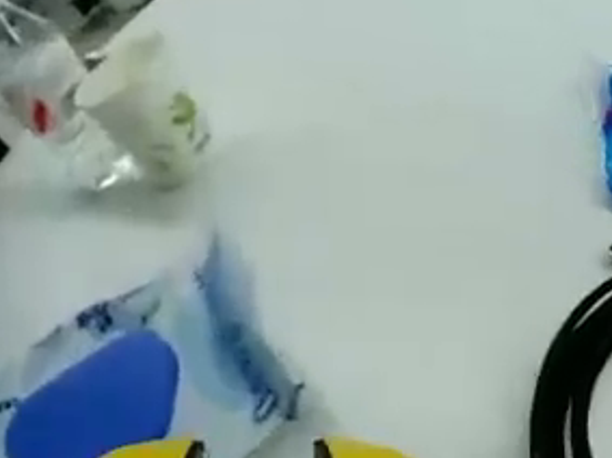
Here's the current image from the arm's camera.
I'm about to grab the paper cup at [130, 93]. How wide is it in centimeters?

4.9 centimetres

